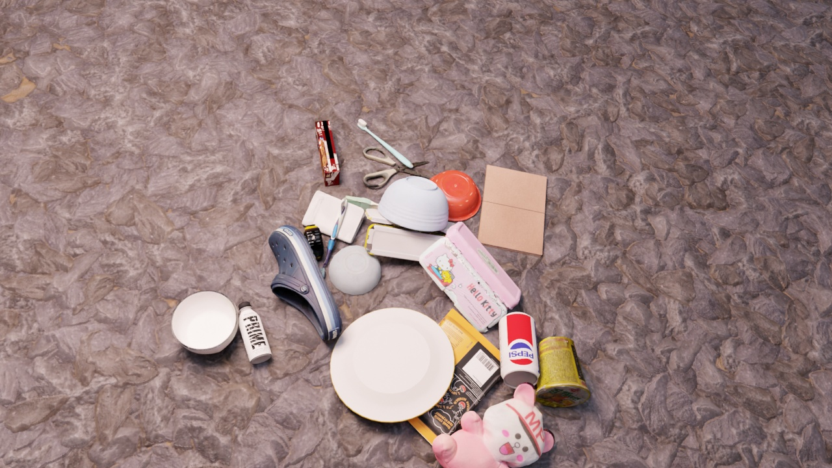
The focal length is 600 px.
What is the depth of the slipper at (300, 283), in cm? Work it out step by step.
Edge pixels: (277, 228), (327, 341)
True span across the view ≈ 23.4 cm
Apparent span = √((327 − 277)² + (341 − 228)²) = 124 px
Distance = focal length × true span / apparent span = 600 × 23.4 / 124 = 113.2 cm
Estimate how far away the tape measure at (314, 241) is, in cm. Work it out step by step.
Edge pixels: (305, 226), (322, 259)
True span across the view ≈ 7.5 cm
Apparent span = √((322 − 305)² + (259 − 226)²) = 37 px
Distance = focal length × true span / apparent span = 600 × 7.5 / 37 = 121.6 cm
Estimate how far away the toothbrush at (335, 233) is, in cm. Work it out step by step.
Edge pixels: (346, 198), (321, 273)
True span across the view ≈ 16.0 cm
Apparent span = √((346 − 321)² + (273 − 198)²) = 79 px
Distance = focal length × true span / apparent span = 600 × 16.0 / 79 = 121.5 cm
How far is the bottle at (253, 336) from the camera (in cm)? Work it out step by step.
Edge pixels: (243, 302), (262, 363)
True span across the view ≈ 11.8 cm
Apparent span = √((262 − 243)² + (363 − 302)²) = 64 px
Distance = focal length × true span / apparent span = 600 × 11.8 / 64 = 110.6 cm
